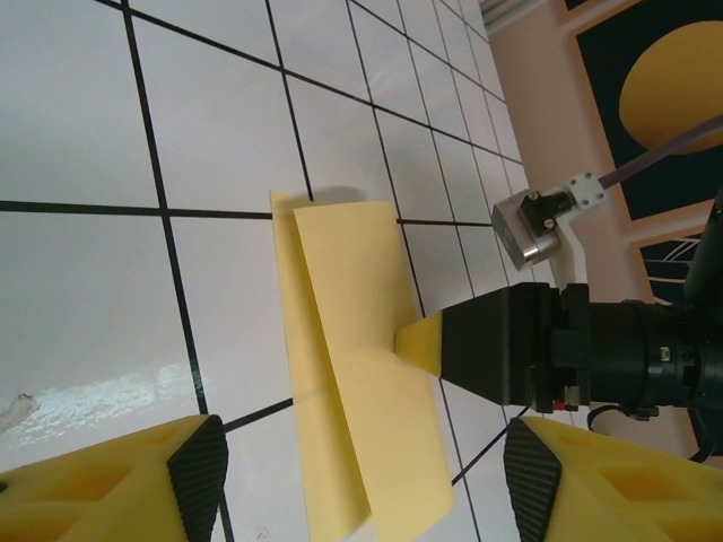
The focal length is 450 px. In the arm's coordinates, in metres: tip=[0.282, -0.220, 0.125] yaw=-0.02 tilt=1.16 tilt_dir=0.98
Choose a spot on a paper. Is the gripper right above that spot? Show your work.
Paper: pixel (350, 239)
Going straight down, the gripper lands at: (116, 449)
Offset right in the picture ≈ 0.108 m
Offset up in the picture ≈ 0.126 m
Picture right, in the arm's axes = (cos(yaw), sin(yaw)) = (cos(-0.02), sin(-0.02)) = (1.000, -0.020)
Picture up, in the arm's axes = (-sin(yaw), cos(yaw)) = (0.020, 1.000)
Move = offset right × picture right + offset up × picture up = 0.108 × (1.000, -0.020) + 0.126 × (0.020, 1.000) = (0.111, 0.124) m
Goal = tip + move = (0.282, -0.220) + (0.111, 0.124) = (0.393, -0.096) m
Distance to move = √(0.111² + 0.124²) = 0.166 m
Lined up (within 0.02 m)? 0.166 ≥ 0.02, so no
